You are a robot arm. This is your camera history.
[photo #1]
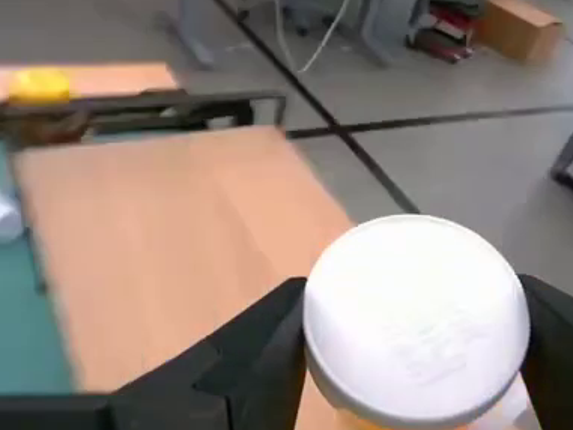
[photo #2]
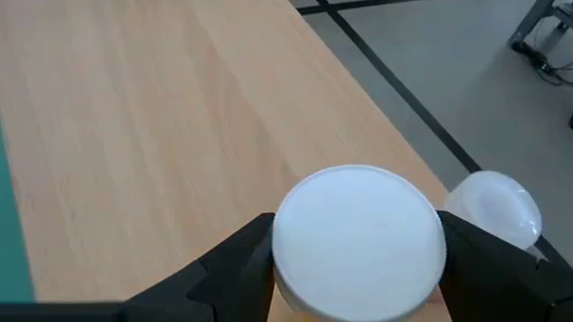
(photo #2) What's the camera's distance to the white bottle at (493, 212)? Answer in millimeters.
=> 123 mm
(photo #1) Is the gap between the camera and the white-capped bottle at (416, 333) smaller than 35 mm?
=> no
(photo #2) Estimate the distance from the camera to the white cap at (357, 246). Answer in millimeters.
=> 90 mm
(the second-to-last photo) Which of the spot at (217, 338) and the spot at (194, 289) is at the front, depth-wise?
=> the spot at (217, 338)
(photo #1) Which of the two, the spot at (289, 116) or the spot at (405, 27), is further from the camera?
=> the spot at (405, 27)
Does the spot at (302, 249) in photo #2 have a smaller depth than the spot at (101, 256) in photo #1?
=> yes
